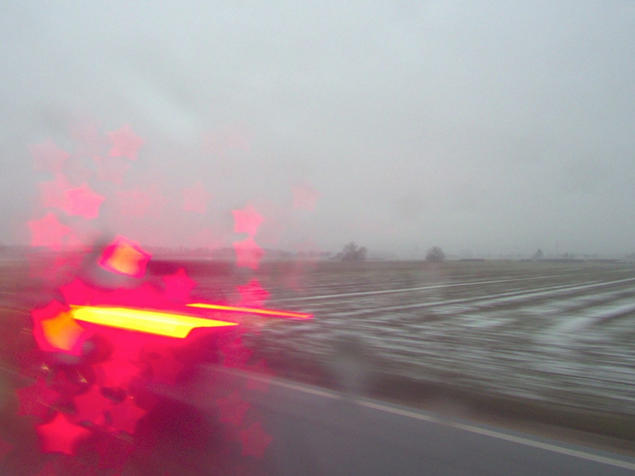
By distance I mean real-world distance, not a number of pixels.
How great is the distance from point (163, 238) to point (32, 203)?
36.4 inches

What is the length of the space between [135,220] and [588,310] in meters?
26.6

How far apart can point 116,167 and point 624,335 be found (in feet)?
57.6

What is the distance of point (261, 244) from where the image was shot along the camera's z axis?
3.94 meters

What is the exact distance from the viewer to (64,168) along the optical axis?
3.23 m

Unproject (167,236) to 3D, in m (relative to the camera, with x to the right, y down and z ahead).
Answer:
(-1.15, -0.01, 3.42)

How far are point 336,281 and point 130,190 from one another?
5156 centimetres

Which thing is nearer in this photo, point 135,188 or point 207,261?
point 135,188

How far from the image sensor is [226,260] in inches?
124

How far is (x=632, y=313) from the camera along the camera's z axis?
2358cm

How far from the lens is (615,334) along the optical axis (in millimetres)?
16147

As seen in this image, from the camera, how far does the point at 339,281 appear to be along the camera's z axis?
53930 mm

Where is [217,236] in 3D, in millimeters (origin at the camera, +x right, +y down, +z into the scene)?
(-698, -11, 3137)

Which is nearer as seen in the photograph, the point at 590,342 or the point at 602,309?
the point at 590,342

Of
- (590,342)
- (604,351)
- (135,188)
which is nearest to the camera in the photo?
(135,188)

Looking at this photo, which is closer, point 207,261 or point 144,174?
point 144,174

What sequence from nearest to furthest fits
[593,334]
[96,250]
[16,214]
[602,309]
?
1. [96,250]
2. [16,214]
3. [593,334]
4. [602,309]

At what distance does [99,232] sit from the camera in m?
3.23

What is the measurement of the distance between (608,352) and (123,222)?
14.2 m

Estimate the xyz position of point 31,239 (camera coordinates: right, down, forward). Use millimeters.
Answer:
(-1784, 10, 2724)

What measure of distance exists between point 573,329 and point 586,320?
3369 mm

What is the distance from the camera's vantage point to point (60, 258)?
333cm

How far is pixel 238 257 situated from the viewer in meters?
3.12
